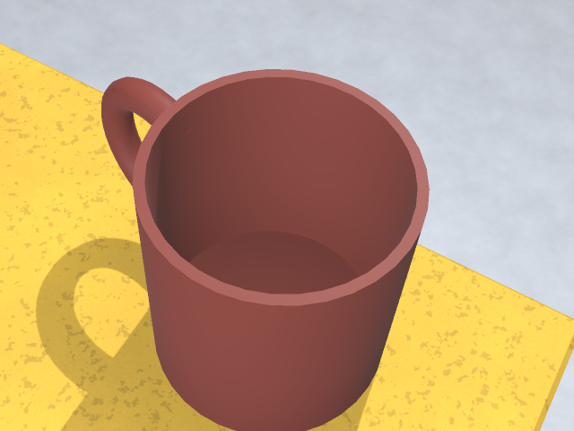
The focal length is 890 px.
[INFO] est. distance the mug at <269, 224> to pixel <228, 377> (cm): 7.5
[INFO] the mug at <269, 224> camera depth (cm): 30.2
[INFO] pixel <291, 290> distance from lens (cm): 29.2
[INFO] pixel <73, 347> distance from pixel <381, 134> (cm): 11.9
